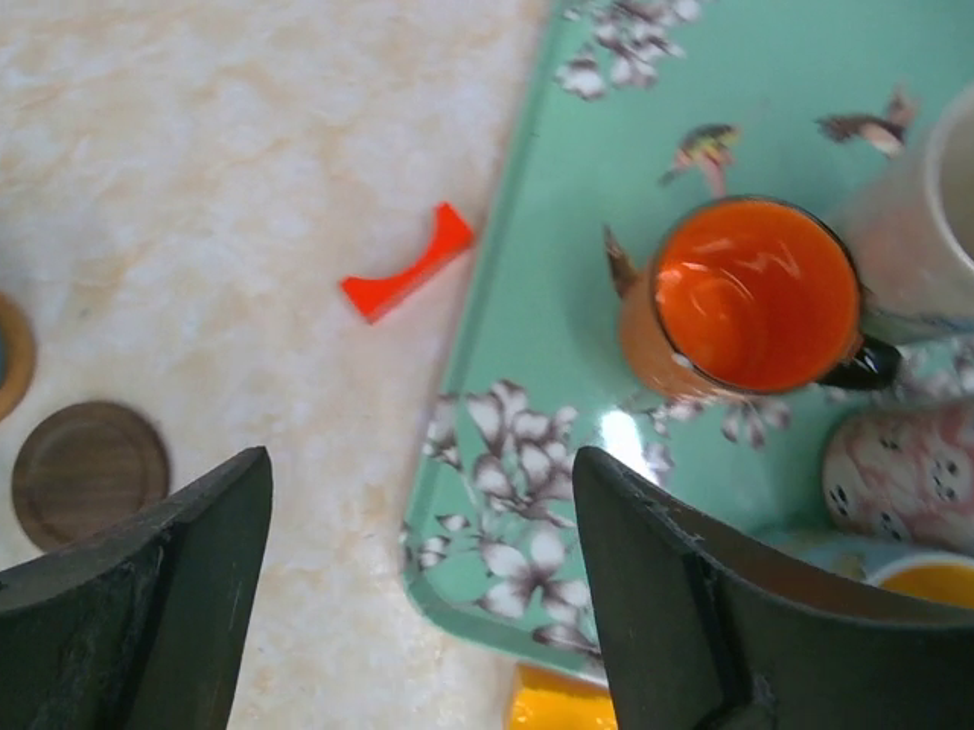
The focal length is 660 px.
[request] Should I advise someone starting from the pink cup near x=953, y=475 to search to the right in the image for the orange cup near x=741, y=303?
[reply] no
[request] From the camera's view, the orange cup near x=741, y=303 is not on which side of the pink cup near x=953, y=475: right or left?
[reply] right
